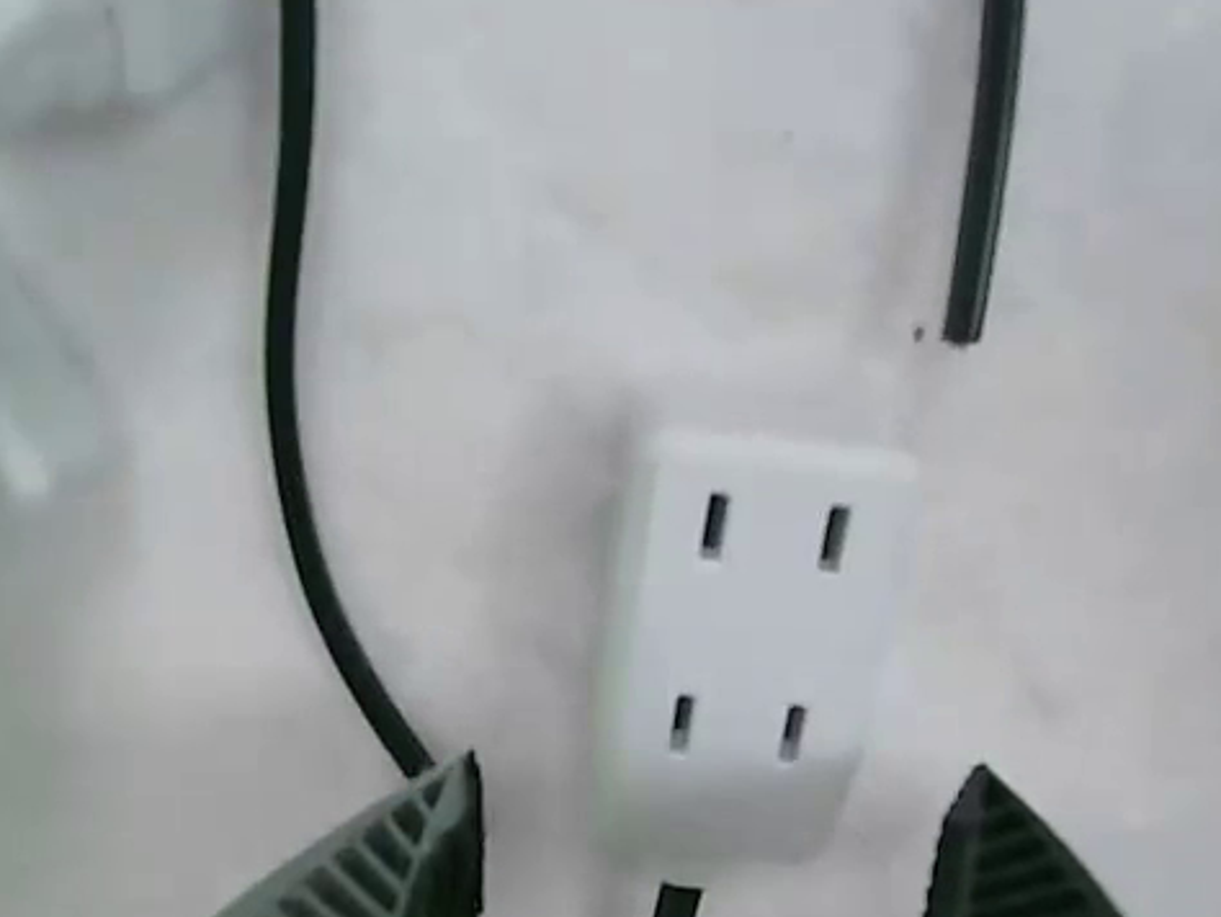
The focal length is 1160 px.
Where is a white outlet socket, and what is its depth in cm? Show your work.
Location: (753, 652)
Endpoints: (601, 645), (879, 678)
Apparent size = sqrt((879 - 601)^2 + (678 - 645)^2) = 280 px
True size ≈ 3.5 cm
Distance from the camera = focal length * true size / apparent size = 1160 * 3.5 / 280 = 14.5 cm
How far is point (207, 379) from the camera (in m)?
0.141
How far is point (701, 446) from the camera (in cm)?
13.6
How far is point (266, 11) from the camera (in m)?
0.126
